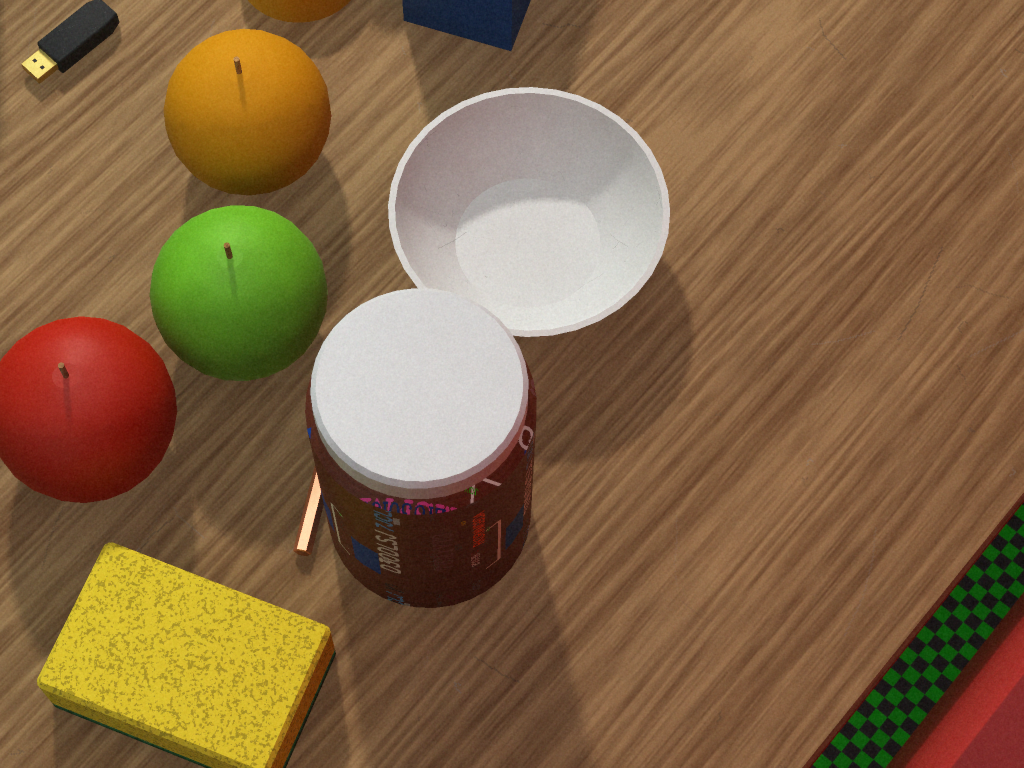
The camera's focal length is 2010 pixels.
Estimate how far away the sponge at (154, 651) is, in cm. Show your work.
Actual span ≈ 10.3 cm
Edge pixels: (68, 617), (309, 713)
Span in pixels = √((309 − 68)² + (713 − 617)²) = 259 px
Depth = focal length × actual span ÷ span in pixels = 2010 × 10.3 ÷ 259 = 79.9 cm
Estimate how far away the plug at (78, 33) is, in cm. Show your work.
Actual span ≈ 4.9 cm
Edge pixels: (29, 74), (110, 9)
Span in pixels = √((110 − 29)² + (74 − 9)²) = 104 px
Depth = focal length × actual span ÷ span in pixels = 2010 × 4.9 ÷ 104 = 94.7 cm
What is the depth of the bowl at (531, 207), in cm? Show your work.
Actual span ≈ 12.2 cm
Edge pixels: (409, 146), (654, 269)
Span in pixels = √((654 − 409)² + (269 − 146)²) = 274 px
Depth = focal length × actual span ÷ span in pixels = 2010 × 12.2 ÷ 274 = 89.5 cm
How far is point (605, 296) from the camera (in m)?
0.881
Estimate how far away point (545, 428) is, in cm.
87.5
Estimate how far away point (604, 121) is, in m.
0.898
